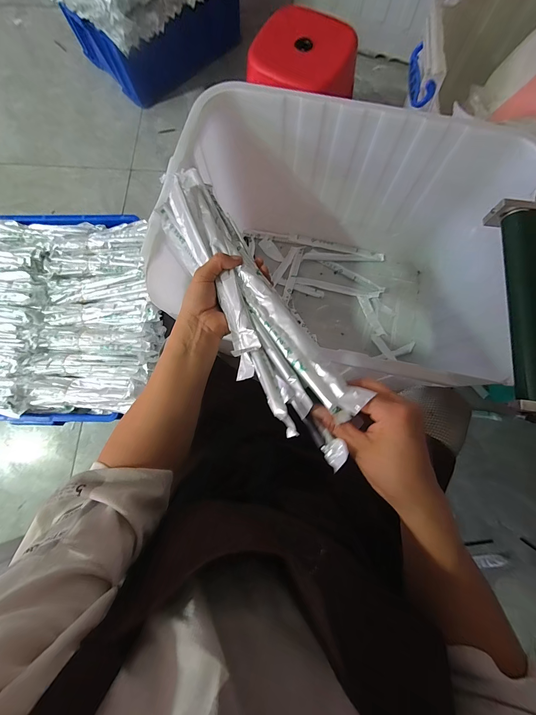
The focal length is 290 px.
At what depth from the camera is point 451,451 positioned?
43.8 centimetres

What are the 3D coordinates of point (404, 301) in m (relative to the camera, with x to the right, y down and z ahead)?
(0.432, -0.177, 0.918)

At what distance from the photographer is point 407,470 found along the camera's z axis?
221 mm

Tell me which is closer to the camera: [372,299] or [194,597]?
[194,597]

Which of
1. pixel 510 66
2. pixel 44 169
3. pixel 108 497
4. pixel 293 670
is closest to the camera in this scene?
pixel 293 670

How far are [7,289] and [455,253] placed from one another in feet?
3.614

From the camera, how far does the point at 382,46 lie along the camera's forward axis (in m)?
1.047

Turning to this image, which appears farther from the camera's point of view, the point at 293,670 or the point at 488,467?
the point at 488,467

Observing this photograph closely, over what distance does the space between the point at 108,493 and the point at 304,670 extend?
7.36 inches

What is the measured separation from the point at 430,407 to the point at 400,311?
1.770 ft

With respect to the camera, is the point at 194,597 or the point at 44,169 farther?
the point at 44,169

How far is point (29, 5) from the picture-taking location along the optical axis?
3.912 feet

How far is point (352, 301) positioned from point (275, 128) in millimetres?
503

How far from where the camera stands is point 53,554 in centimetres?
19.6

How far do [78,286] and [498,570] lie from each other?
50.31 inches

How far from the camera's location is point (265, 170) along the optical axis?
2.507 feet

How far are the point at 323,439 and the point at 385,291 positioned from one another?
79.0 cm

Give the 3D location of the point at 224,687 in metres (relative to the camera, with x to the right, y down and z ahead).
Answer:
(-0.021, 0.156, 0.137)

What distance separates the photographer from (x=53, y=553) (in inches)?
7.72

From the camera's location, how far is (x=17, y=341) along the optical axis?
0.652 meters

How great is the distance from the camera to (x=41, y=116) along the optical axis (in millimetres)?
1087

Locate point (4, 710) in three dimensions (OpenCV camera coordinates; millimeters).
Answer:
(-112, 150, 123)

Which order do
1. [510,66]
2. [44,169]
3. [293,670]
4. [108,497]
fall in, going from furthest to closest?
[44,169]
[510,66]
[108,497]
[293,670]
